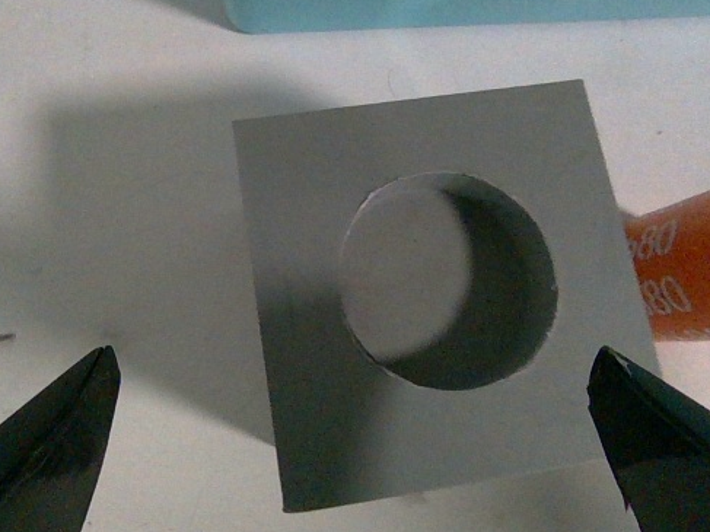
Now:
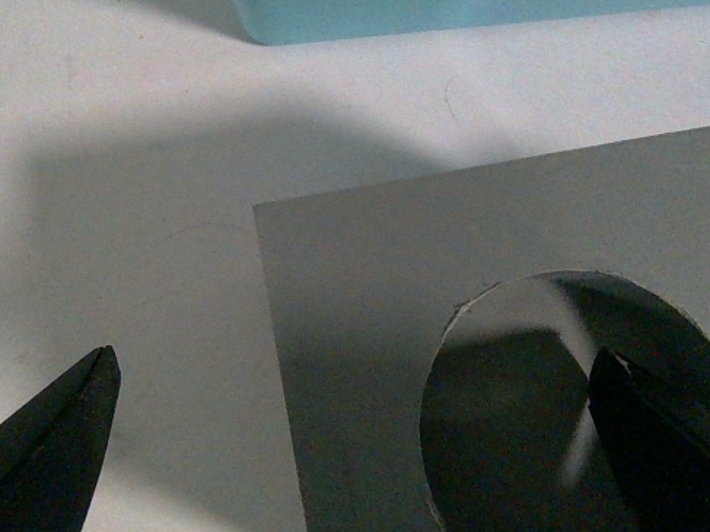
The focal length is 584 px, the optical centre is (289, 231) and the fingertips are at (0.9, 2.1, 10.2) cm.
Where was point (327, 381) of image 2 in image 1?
[280, 232]
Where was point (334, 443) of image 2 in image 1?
[282, 275]
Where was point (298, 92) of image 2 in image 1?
[272, 70]
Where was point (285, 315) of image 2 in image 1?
[251, 191]
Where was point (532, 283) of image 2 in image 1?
[426, 191]
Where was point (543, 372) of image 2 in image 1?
[432, 252]
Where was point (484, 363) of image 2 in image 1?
[392, 244]
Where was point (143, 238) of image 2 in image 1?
[142, 180]
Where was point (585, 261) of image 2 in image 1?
[454, 166]
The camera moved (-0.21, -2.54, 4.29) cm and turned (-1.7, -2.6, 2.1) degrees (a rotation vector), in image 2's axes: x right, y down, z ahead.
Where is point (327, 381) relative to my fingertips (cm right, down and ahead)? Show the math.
In image 1: (280, 232)
Lens distortion: small
Corrected for the turn = (280, 232) rotated by (1.7, 2.6, -2.1) degrees = (306, 215)
Shift in y = 215 − 381 = -166 px
Pixels from centre = 215 − 231 = -16 px
Depth = (focal length × move down − pixels from centre × move ahead) / shift = (584 × (-2.54) − (-16) × 4.29) / (-166) = (-1483.36 − (-68.64)) / (-166) = -1414.72 / (-166) = 8.5 cm
Right of the camera = (x − centre x) × depth / focal length = (327 − 289) × 8.5 / 584 = 0.6 cm
Down from the camera = (y − centre y) × depth / focal length = (381 − 231) × 8.5 / 584 = 2.2 cm
Offset = (right, down, depth) − fingertips = (0.6, 2.2, 8.5) − (0.9, 2.1, 10.2) = (-0.3, 0.1, -1.7) cm
Would closing now pinch that exact spot? yes
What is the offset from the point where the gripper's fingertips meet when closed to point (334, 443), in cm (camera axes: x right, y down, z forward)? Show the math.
In image 1: (282, 275)
Lens distortion: small
Corrected for the turn = (282, 275) rotated by (1.7, 2.6, -2.1) degrees = (310, 257)
Shift in y = 257 − 443 = -186 px
Pixels from centre = 257 − 231 = 26 px
Depth = (focal length × move down − pixels from centre × move ahead) / shift = (584 × (-2.54) − 26 × 4.29) / (-186) = (-1483.36 − 111.54) / (-186) = -1594.9 / (-186) = 8.6 cm
Right of the camera = (x − centre x) × depth / focal length = (334 − 289) × 8.6 / 584 = 0.7 cm
Down from the camera = (y − centre y) × depth / focal length = (443 − 231) × 8.6 / 584 = 3.1 cm
Offset = (right, down, depth) − fingertips = (0.7, 3.1, 8.6) − (0.9, 2.1, 10.2) = (-0.2, 1.0, -1.6) cm
Would closing now pinch that exact spot? yes
